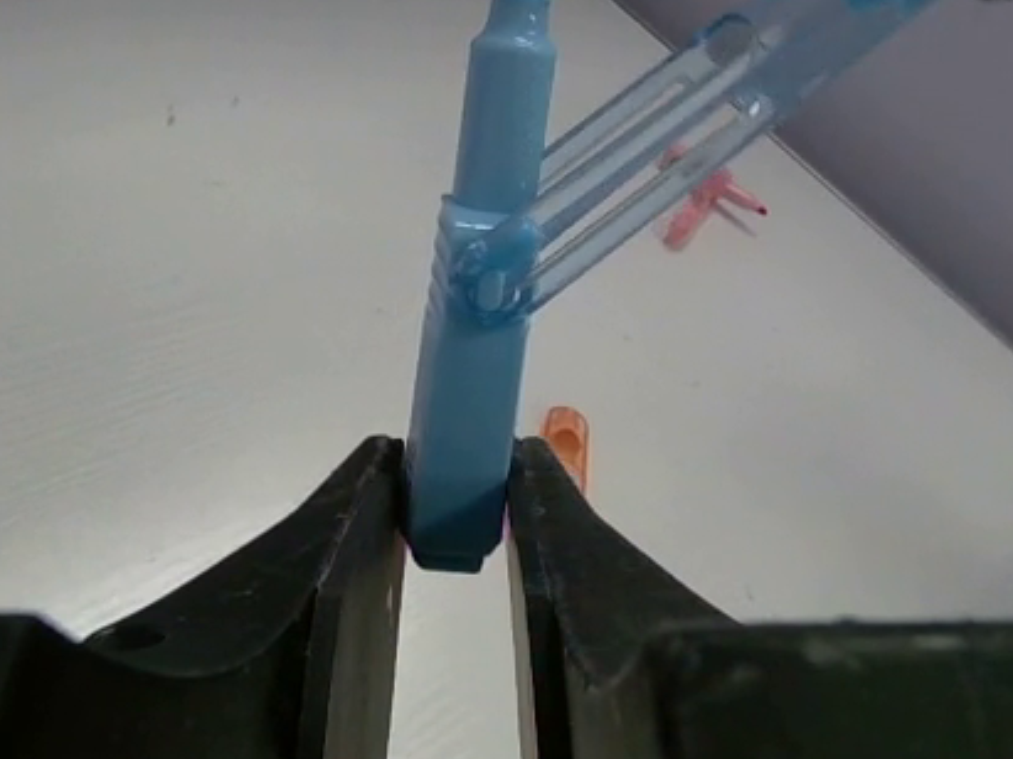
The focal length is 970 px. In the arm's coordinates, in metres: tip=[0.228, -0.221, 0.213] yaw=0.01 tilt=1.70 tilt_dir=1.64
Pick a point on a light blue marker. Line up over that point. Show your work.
Light blue marker: at (471, 363)
Spot straight below the gripper: (454, 456)
Error right in the image ≈ -0.008 m
Error up in the image ≈ -0.015 m (measured parallel to the ground, though from here the point appears above the landing spot)
Image right, in the arm's axes = (cos(yaw), sin(yaw)) = (cos(0.01), sin(0.01)) = (1.000, 0.010)
Image up, in the arm's axes = (-sin(yaw), cos(yaw)) = (-0.010, 1.000)
Move = error right · image right + error up · image up = -0.008 · (1.000, 0.010) + (-0.015) · (-0.010, 1.000) = (-0.008, -0.015) m
New position = tip + move = (0.228, -0.221) + (-0.008, -0.015) = (0.220, -0.236) m
Length of the move = √((-0.008)² + (-0.015)²) = 0.017 m
Lined up before moving (within 0.02 m)? 0.017 < 0.02, so yes
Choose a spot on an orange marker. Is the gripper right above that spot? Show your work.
Orange marker: at (575, 437)
Spot straight below the gripper: (454, 456)
Error right in the image ≈ 0.117 m
Error up in the image ≈ 0.197 m
Image right, in the arm's axes = (cos(yaw), sin(yaw)) = (cos(0.01), sin(0.01)) = (1.000, 0.010)
Image up, in the arm's axes = (-sin(yaw), cos(yaw)) = (-0.010, 1.000)
Move = error right · image right + error up · image up = 0.117 · (1.000, 0.010) + 0.197 · (-0.010, 1.000) = (0.115, 0.198) m
New position = tip + move = (0.228, -0.221) + (0.115, 0.198) = (0.343, -0.023) m
Length of the move = √(0.115² + 0.198²) = 0.229 m
Lined up (within 0.02 m)? 0.229 ≥ 0.02, so no
